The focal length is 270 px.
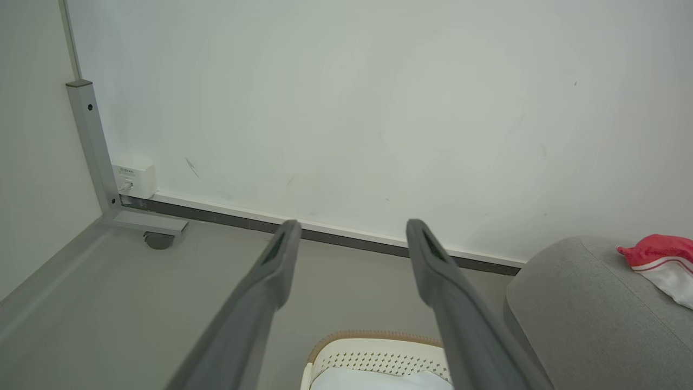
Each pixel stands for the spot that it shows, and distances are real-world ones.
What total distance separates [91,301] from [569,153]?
46.23 inches

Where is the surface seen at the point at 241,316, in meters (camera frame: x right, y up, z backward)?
(-0.027, -0.028, -0.068)

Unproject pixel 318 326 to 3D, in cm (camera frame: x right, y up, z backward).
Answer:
(-6.5, -27.4, -60.3)

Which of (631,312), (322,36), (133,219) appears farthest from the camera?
(133,219)

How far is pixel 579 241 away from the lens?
0.545 metres

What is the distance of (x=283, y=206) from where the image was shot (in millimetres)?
769

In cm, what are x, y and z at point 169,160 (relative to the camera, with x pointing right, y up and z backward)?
(-47.4, 12.3, -69.4)

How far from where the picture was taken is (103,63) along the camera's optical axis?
0.568 meters

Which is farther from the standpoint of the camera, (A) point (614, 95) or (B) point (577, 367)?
(A) point (614, 95)

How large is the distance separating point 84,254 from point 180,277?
0.230m

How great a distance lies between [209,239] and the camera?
0.738 metres

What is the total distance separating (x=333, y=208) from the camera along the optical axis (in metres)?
0.773

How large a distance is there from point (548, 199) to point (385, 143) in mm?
513

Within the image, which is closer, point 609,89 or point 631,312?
point 631,312

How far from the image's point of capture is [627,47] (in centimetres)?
53.9

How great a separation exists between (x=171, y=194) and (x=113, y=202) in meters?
0.147

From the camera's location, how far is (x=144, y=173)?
666mm

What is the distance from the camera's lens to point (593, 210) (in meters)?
0.770

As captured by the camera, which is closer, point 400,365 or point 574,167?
point 400,365

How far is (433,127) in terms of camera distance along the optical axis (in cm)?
64.5

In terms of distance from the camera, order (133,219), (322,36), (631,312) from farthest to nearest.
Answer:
(133,219), (322,36), (631,312)

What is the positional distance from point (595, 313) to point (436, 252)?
0.572 metres

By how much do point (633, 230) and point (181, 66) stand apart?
137.2 cm
